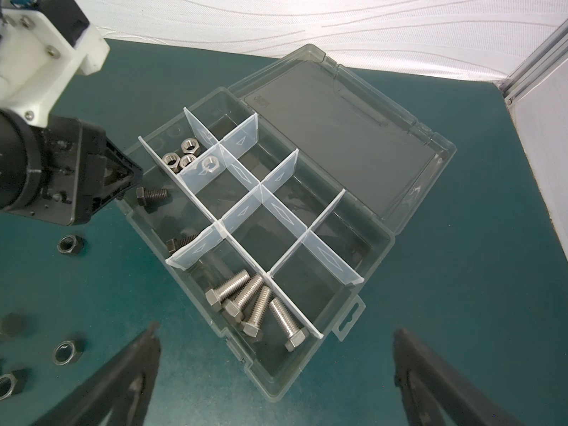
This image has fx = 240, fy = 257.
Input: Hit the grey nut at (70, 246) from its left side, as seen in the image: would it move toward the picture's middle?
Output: yes
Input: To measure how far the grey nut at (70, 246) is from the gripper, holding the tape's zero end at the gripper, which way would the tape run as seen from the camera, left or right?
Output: left
